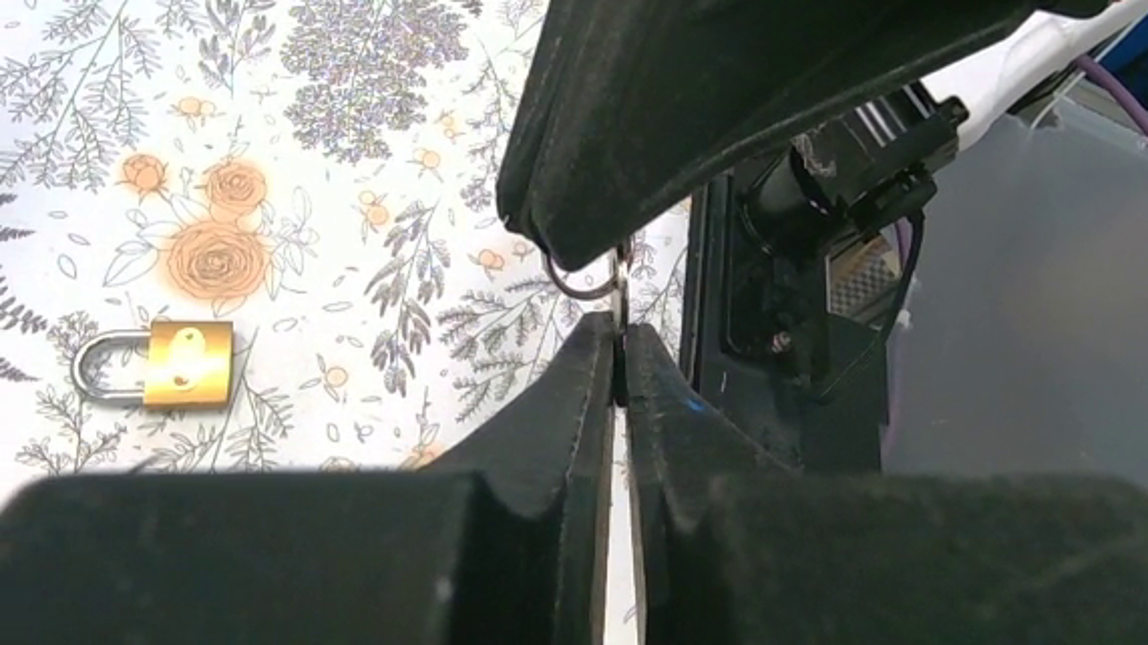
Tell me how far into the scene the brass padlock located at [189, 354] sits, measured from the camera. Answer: Roughly 32.4 cm from the viewpoint.
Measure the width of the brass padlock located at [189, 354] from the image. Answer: I'd put it at 3.5 cm.
